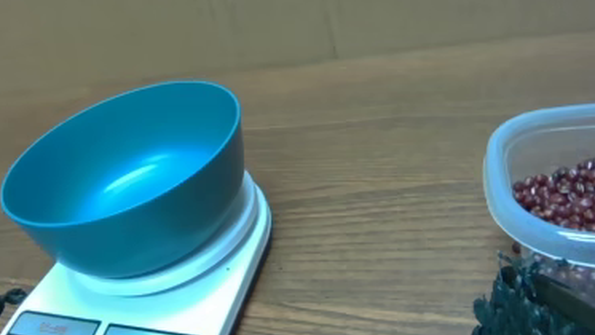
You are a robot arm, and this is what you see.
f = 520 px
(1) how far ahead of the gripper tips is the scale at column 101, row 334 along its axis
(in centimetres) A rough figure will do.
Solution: 16 centimetres along the approach axis.
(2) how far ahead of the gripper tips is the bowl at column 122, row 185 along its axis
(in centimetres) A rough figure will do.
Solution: 28 centimetres along the approach axis.
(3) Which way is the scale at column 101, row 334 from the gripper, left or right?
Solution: Hmm, left.
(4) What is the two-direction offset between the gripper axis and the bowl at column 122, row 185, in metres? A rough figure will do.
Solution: It's 0.10 metres to the left and 0.16 metres down.
